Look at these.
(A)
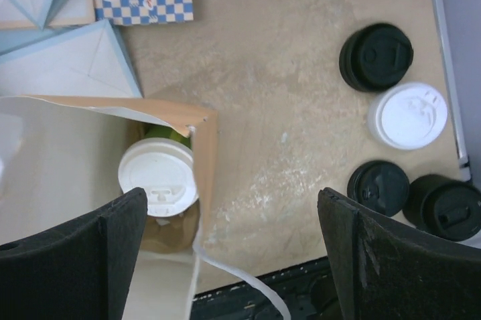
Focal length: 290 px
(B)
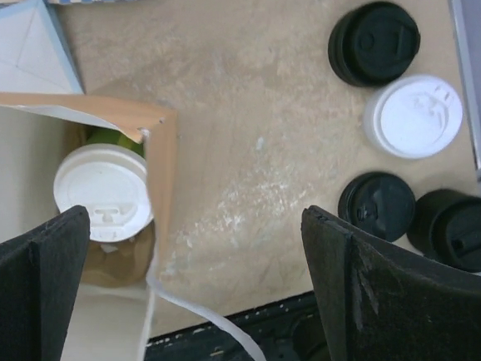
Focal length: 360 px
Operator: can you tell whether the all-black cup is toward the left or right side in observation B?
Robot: right
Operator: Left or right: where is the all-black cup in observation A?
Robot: right
